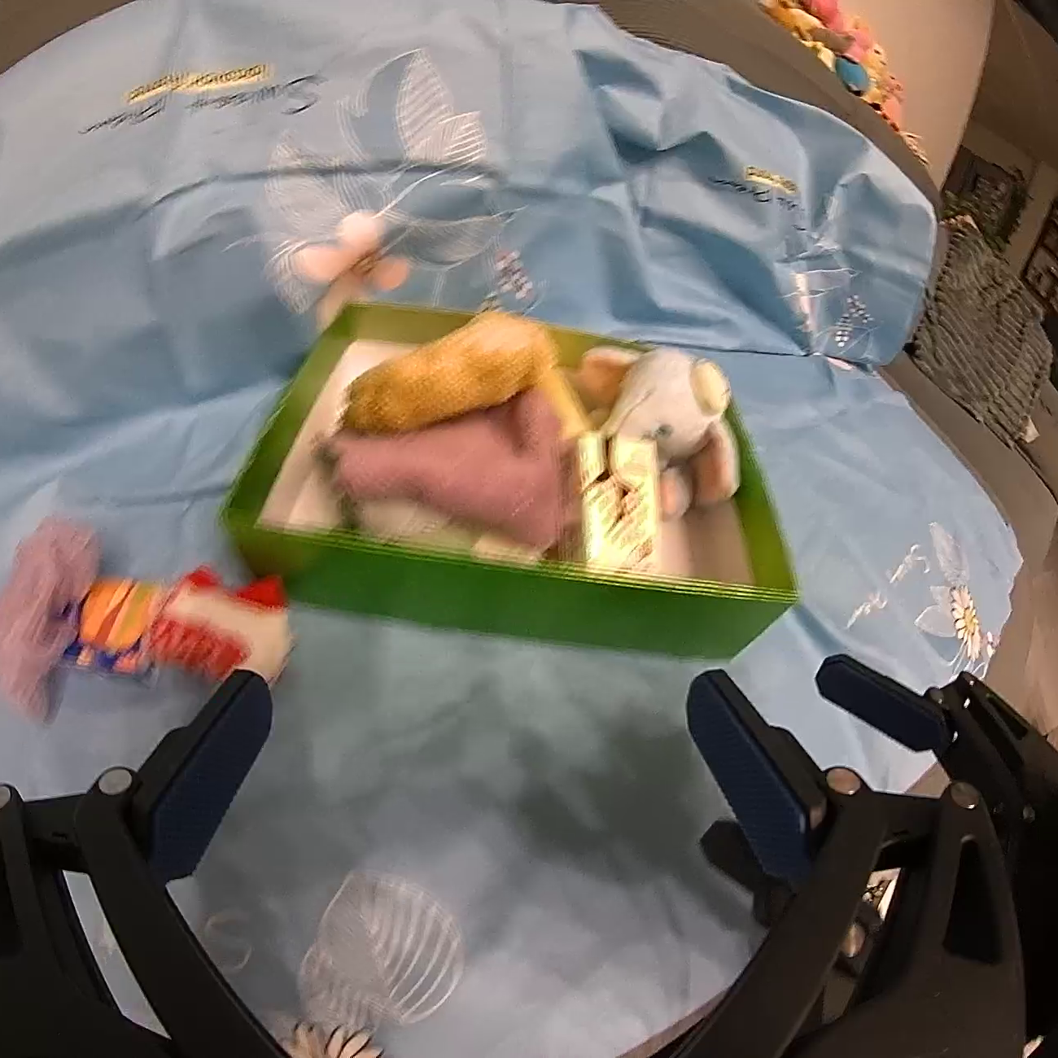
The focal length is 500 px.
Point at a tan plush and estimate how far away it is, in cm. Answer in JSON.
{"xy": [452, 379], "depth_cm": 21.4}
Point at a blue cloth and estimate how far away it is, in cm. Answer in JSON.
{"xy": [77, 326], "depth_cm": 23.6}
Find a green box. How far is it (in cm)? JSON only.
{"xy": [525, 599], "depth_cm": 21.8}
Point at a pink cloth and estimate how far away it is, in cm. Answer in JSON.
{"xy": [460, 469], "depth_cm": 21.4}
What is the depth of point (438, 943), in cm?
15.8
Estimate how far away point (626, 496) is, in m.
0.244
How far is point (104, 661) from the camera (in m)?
0.192
